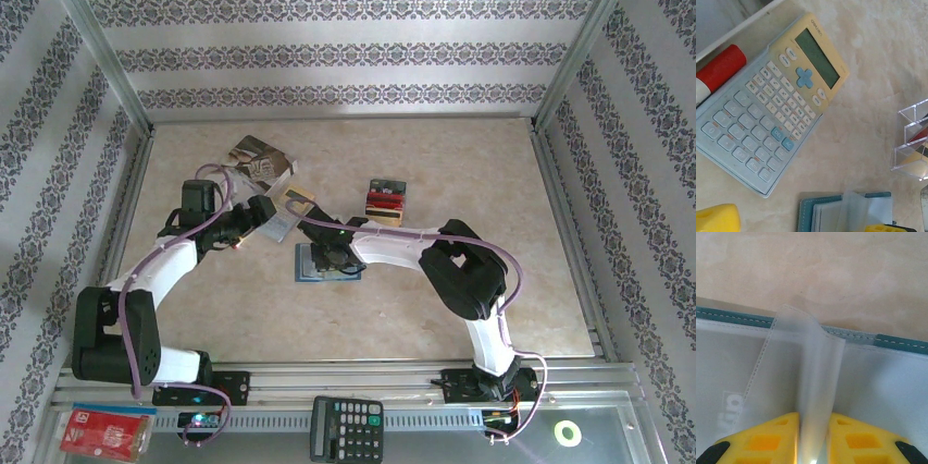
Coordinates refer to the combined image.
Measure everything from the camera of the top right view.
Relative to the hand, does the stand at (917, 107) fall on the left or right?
right
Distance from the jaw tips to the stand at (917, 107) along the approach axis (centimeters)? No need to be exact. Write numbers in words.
twenty-five centimetres
